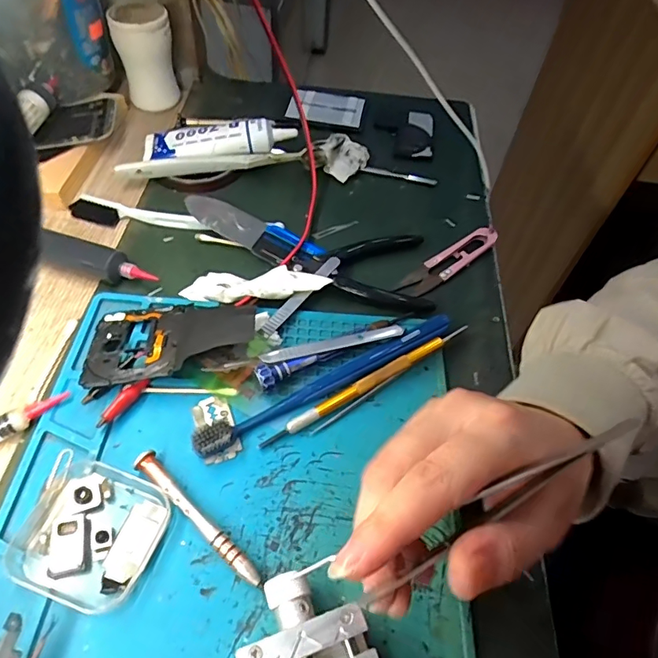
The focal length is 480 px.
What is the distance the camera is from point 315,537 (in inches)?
10.31

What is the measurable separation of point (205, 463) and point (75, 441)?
0.08m

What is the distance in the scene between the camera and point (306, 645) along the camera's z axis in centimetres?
20.7

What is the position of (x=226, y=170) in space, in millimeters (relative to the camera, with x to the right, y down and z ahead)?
(-90, -139, 424)

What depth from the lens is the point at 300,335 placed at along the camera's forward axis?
1.110 ft

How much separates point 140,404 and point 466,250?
268 mm

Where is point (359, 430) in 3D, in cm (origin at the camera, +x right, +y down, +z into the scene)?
(1.9, 6.3, 29.9)

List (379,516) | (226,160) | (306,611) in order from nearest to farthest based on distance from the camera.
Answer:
(379,516) < (306,611) < (226,160)

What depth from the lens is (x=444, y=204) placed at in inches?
16.98

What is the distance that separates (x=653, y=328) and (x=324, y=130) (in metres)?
0.35

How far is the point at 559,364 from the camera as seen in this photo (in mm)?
298

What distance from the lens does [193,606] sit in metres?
0.24

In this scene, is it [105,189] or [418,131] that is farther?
[418,131]

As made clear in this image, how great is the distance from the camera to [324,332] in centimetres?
34.0

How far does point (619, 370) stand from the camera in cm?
27.9

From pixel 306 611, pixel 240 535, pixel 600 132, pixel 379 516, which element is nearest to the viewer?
pixel 379 516

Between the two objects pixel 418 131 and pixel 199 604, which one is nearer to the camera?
pixel 199 604

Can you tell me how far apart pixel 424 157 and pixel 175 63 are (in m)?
0.28

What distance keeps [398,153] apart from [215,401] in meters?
0.30

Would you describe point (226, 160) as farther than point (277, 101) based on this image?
No

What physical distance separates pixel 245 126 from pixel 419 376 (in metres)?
0.27

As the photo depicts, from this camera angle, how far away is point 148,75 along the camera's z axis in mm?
466

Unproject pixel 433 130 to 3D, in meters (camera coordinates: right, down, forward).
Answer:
(0.105, -0.199, 0.485)
